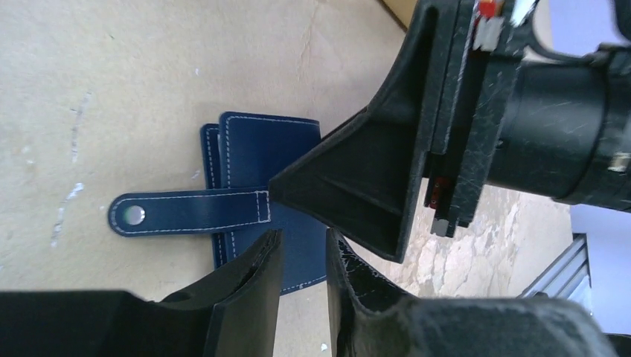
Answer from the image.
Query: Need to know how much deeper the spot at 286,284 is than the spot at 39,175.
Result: approx. 1.8 in
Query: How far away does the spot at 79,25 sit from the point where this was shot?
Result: approx. 5.9 in
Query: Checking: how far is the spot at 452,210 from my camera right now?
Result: approx. 5.2 in
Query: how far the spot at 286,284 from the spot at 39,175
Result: approx. 5.2 in
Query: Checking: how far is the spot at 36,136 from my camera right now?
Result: approx. 5.5 in
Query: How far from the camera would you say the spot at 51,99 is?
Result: approx. 5.7 in
